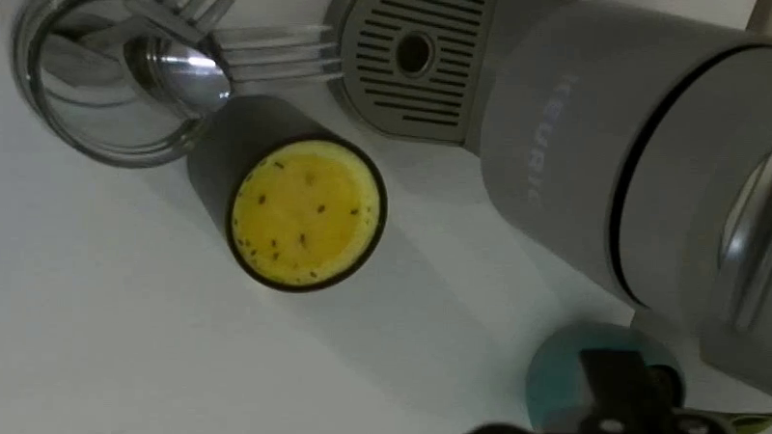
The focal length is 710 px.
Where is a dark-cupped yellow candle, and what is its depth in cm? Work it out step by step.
Position in the image: (311, 202)
Opposite edges: (250, 272), (364, 159)
Apparent size = √((364 - 250)² + (272 - 159)²) = 161 px
Real size ≈ 8.7 cm
Distance from the camera = focal length · real size / apparent size = 710 · 8.7 / 161 = 38.4 cm
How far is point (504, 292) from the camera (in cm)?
63.0
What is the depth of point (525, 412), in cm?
72.8
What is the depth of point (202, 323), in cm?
49.1
